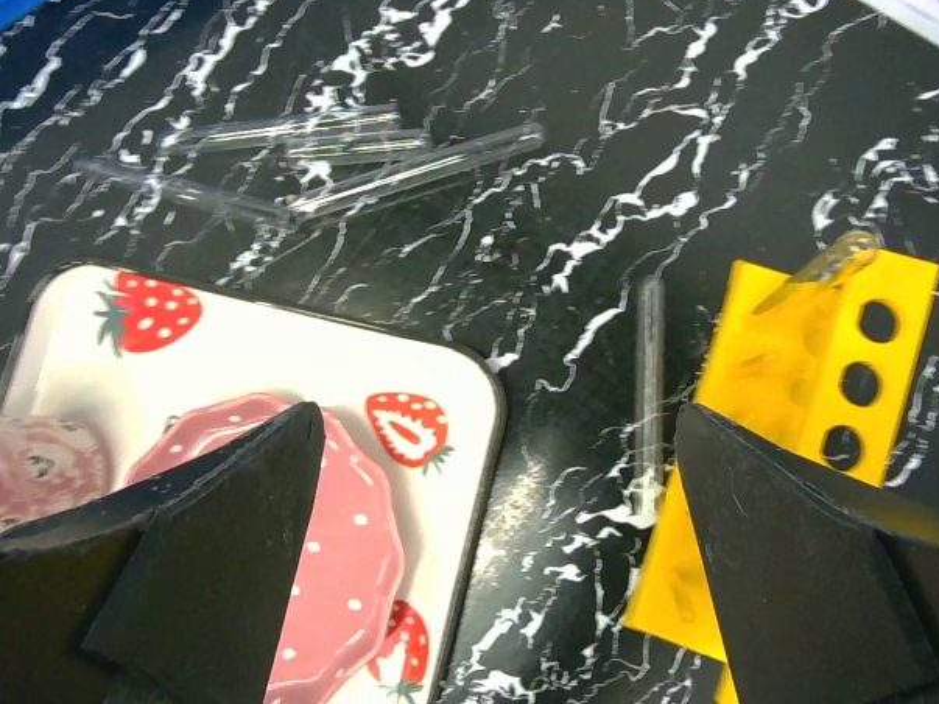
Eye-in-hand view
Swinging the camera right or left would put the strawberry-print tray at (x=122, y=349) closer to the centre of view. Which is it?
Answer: left
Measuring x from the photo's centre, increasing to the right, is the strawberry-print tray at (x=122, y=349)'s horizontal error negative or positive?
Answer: negative
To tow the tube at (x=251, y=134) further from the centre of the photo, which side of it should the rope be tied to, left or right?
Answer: left
